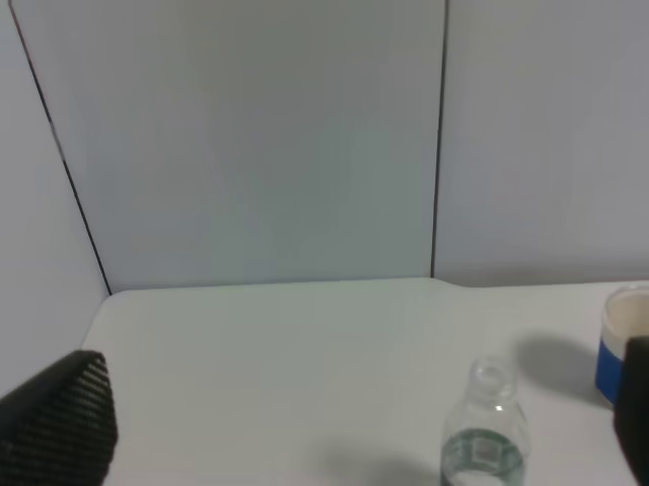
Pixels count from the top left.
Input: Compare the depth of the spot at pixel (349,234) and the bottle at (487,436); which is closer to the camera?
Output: The bottle at (487,436) sits closer.
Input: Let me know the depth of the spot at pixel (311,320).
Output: Looks like 0.676 metres.
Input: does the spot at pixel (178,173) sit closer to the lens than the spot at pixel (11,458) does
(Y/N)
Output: N
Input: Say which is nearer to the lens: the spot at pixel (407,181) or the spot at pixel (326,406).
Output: Should be the spot at pixel (326,406).
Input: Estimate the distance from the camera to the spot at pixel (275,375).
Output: I'd estimate 0.603 metres.
